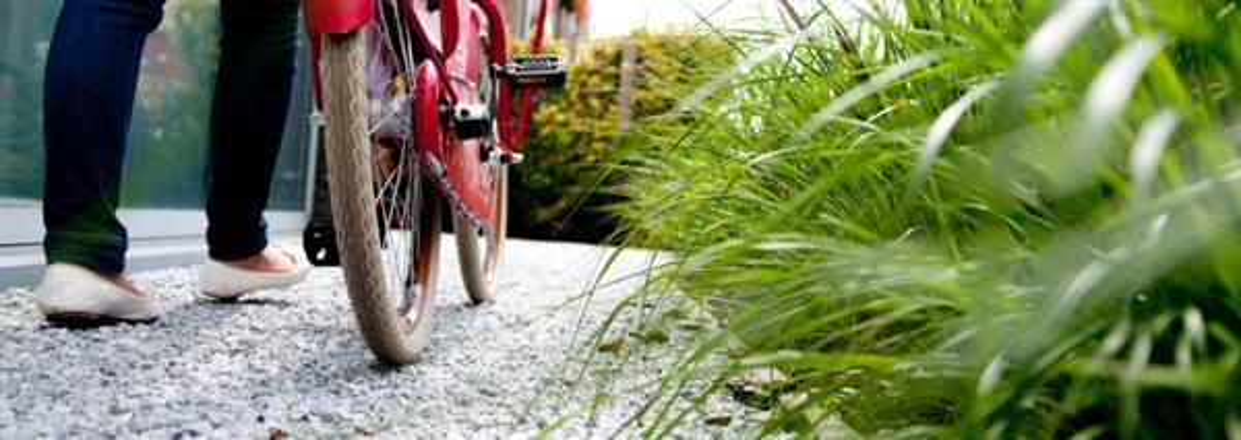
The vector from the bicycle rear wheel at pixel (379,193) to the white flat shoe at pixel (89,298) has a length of 0.5 m.
